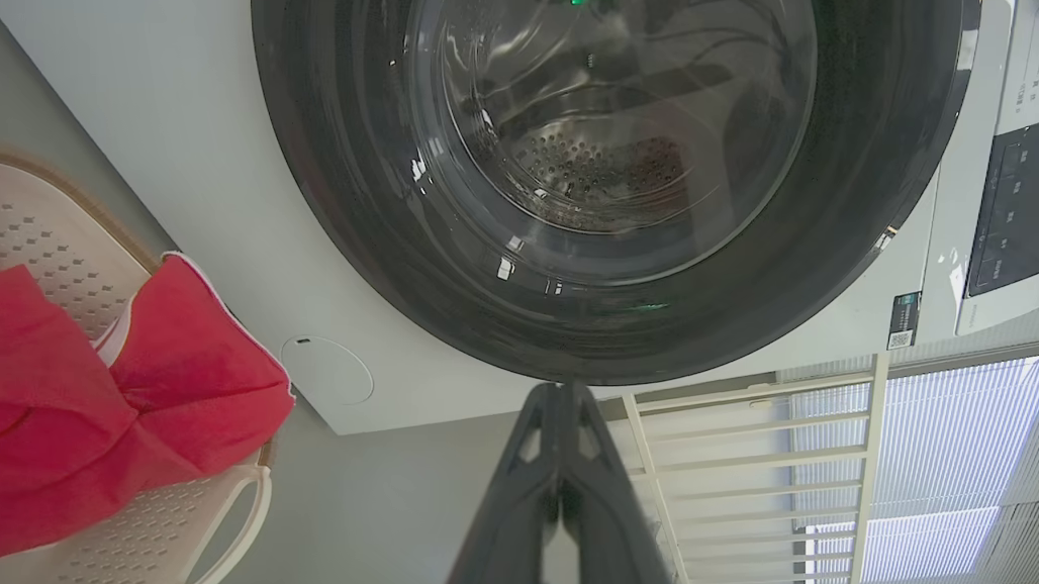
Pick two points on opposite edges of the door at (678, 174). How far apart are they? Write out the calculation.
Physical size ~ 45.3 cm
Endpoints: (293, 174), (932, 174)
Size in the image = 932 - 293 = 639 px
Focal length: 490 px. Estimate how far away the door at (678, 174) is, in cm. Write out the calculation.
Depth = focal length * physical size / size in the image = 490 * 45.3 / 639 = 34.7 cm
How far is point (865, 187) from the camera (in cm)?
33.5
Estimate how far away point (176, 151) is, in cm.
40.8
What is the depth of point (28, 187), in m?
0.271
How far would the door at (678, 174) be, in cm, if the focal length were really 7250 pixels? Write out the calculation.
Depth = focal length * physical size / size in the image = 7250 * 45.3 / 639 = 514.0 cm
